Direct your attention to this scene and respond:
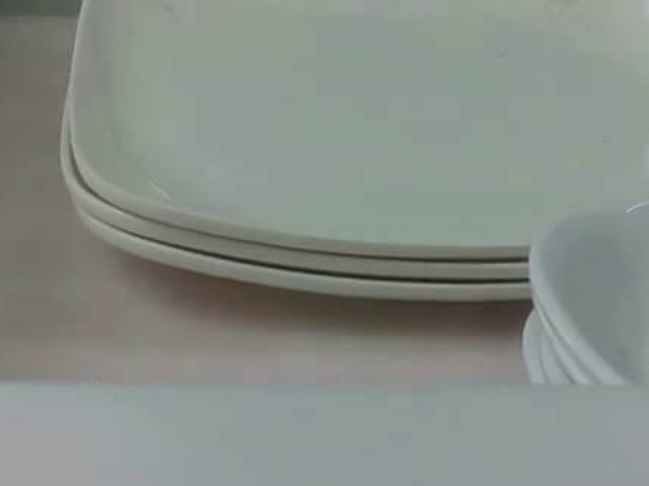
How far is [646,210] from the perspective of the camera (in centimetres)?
36.6

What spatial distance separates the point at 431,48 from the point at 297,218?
144mm

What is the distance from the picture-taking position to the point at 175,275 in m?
0.42

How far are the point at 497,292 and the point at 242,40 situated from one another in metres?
0.20

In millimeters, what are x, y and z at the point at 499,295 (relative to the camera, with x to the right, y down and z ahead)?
(51, 16, 396)

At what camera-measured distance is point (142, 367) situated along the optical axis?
0.38m

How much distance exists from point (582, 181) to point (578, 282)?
12.4 cm

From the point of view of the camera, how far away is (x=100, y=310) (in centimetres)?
40.4

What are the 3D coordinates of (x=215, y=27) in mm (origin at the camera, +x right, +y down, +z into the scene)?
(-44, -87, 548)

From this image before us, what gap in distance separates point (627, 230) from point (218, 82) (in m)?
0.20

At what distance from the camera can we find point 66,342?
38.9cm

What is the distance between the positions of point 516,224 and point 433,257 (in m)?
0.05

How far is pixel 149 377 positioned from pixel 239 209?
0.262ft

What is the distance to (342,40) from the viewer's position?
0.55 meters

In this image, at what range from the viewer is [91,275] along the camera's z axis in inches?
16.59

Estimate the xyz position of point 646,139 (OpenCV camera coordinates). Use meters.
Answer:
(0.116, -0.037, 0.487)

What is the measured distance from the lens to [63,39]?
22.67 inches

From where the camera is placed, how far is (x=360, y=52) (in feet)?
1.77
